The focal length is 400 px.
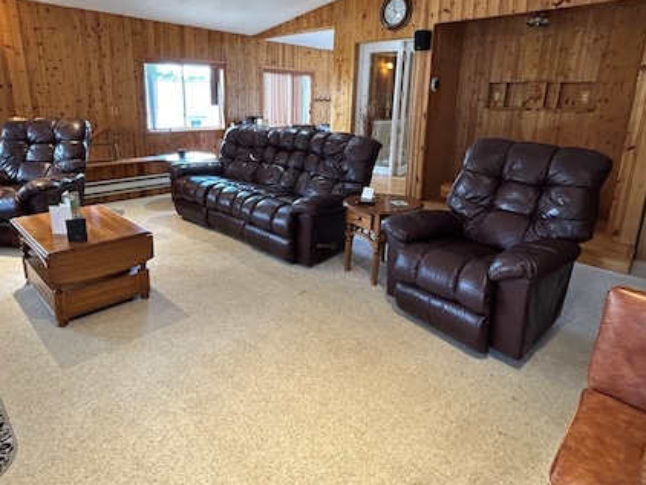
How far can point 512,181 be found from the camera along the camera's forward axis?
2672 mm

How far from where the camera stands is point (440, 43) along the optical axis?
4.33m

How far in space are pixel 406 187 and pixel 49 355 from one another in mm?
4014

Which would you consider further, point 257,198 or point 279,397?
point 257,198

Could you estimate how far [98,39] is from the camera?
4.99 metres

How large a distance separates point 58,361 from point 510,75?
4.93 meters

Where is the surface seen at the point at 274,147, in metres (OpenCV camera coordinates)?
(-0.51, -1.02, 4.13)

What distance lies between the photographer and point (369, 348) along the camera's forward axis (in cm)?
233

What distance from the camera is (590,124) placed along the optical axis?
417cm

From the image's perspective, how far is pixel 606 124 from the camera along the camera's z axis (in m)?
4.08

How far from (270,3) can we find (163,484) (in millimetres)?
5523

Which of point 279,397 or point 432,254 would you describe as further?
point 432,254

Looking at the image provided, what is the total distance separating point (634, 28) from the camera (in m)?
3.71

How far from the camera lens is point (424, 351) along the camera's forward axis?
2.33m

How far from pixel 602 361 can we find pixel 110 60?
6.10 meters

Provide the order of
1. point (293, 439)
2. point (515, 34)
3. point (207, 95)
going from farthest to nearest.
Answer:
point (207, 95) → point (515, 34) → point (293, 439)

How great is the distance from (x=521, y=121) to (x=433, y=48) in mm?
1330

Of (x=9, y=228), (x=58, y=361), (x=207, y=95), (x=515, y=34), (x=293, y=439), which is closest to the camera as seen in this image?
(x=293, y=439)

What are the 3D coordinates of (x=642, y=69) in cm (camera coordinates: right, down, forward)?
(252, -138, 315)

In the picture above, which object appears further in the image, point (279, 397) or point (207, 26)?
point (207, 26)

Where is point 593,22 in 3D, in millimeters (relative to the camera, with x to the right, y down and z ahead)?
(2684, -2209, 3886)

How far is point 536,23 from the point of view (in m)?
4.13

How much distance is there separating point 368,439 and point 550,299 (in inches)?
50.6
